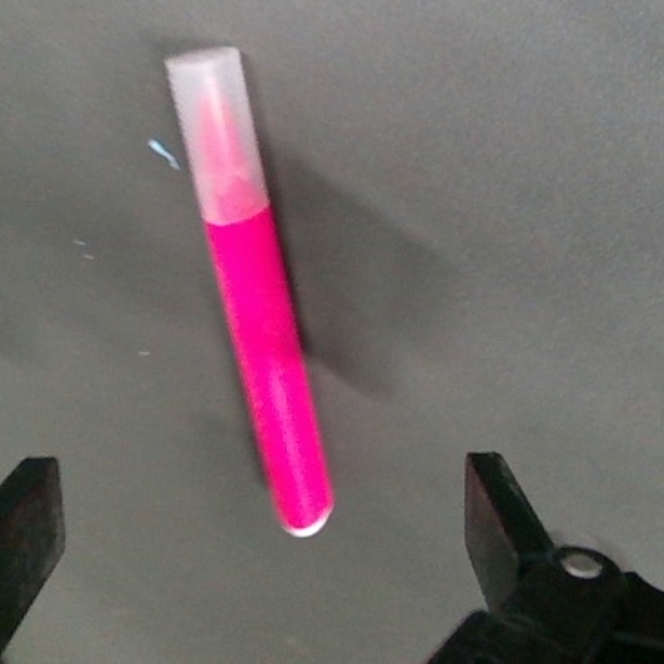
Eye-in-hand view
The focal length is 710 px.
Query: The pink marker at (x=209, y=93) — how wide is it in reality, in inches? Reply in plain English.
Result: Measured across, the pink marker at (x=209, y=93) comes to 0.6 inches.
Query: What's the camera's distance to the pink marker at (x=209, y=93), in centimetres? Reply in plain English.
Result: In camera coordinates, the pink marker at (x=209, y=93) has a depth of 14.8 centimetres.
